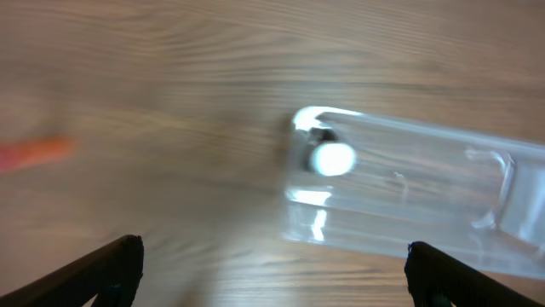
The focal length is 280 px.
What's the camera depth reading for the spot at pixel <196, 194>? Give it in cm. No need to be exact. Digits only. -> 36
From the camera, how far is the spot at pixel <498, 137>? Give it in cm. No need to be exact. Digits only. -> 36
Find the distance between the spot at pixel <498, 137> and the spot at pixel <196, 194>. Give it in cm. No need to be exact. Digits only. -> 40
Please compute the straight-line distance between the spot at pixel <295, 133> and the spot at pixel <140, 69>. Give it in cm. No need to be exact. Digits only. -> 20
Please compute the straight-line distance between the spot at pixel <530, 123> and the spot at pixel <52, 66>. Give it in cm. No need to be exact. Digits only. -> 61
